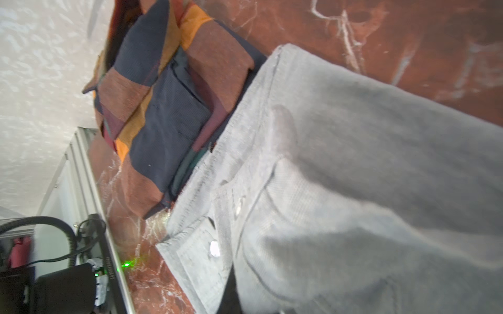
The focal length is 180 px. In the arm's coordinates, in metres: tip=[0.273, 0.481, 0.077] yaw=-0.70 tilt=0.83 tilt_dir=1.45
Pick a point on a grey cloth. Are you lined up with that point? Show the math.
Grey cloth: at (344, 148)
Spot straight below the gripper: (282, 236)
Gap right in the image ≈ 0.052 m
Gap up in the image ≈ 0.062 m
Image right, in the arm's axes = (cos(yaw), sin(yaw)) = (cos(-0.70), sin(-0.70)) = (0.765, -0.644)
Image up, in the arm's axes = (-sin(yaw), cos(yaw)) = (0.644, 0.765)
Move = gap right · image right + gap up · image up = 0.052 · (0.765, -0.644) + 0.062 · (0.644, 0.765) = (0.080, 0.014) m
New position = tip + move = (0.273, 0.481) + (0.080, 0.014) = (0.353, 0.495) m
Distance to move = √(0.080² + 0.014²) = 0.081 m
Lined up (within 0.02 m)? 0.081 ≥ 0.02, so no
